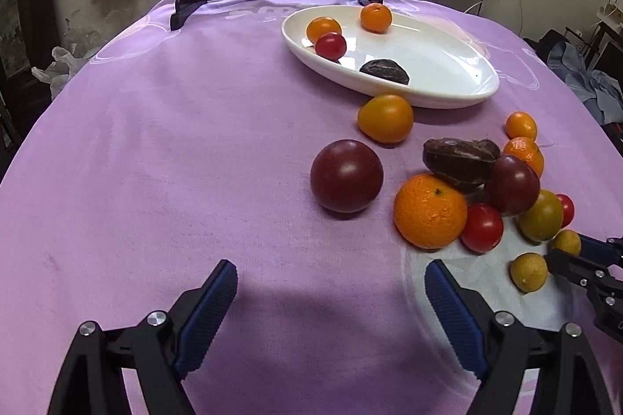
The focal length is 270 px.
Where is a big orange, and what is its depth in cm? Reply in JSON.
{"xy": [430, 213], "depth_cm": 13.5}
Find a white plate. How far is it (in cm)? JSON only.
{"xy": [449, 75], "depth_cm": 28.0}
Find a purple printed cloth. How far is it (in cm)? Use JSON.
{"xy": [169, 160], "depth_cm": 16.8}
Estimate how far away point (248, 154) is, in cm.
17.9
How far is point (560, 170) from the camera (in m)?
0.219
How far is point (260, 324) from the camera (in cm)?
11.8
